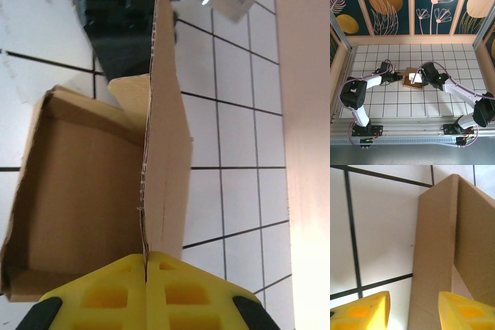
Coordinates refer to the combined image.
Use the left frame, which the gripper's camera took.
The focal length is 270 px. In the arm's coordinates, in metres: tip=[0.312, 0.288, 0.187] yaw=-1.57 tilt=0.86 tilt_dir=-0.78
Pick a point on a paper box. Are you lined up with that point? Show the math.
Paper box: at (90, 199)
Spot straight below the gripper: (14, 229)
Offset right in the image ~ 0.070 m
Offset up in the image ~ 0.023 m
Image right, in the arm's axes = (cos(yaw), sin(yaw)) = (cos(-1.57), sin(-1.57)) = (0.001, -1.000)
Image up, in the arm's axes = (-sin(yaw), cos(yaw)) = (1.000, 0.001)
Move = offset right * image right + offset up * image up = 0.070 * (0.001, -1.000) + 0.023 * (1.000, 0.001) = (0.023, -0.070) m
Target = tip + move = (0.312, 0.288) + (0.023, -0.070) = (0.335, 0.218) m
Length of the move = sqrt(0.023**2 + (-0.070)**2) = 0.074 m
Lined up (within 0.02 m)? 0.074 >= 0.02, so no
